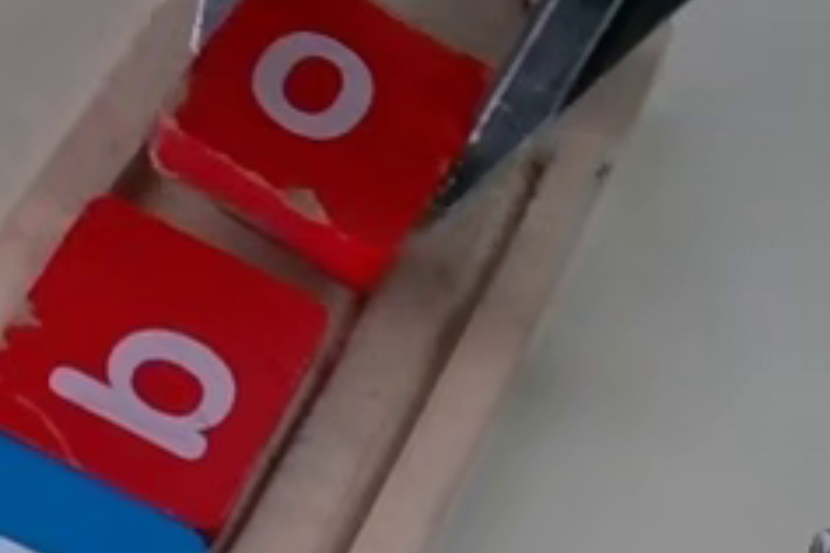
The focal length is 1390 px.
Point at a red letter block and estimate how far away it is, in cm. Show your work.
Location: (323, 120)
Edges: (209, 47), (436, 186)
Size in pixels = √((436 - 209)² + (186 - 47)²) = 266 px
Real size ≈ 3.1 cm
Depth = focal length · real size / size in pixels = 1390 · 3.1 / 266 = 16.2 cm
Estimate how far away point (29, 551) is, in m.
0.138
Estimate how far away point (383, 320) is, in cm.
15.7
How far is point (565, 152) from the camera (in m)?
0.168
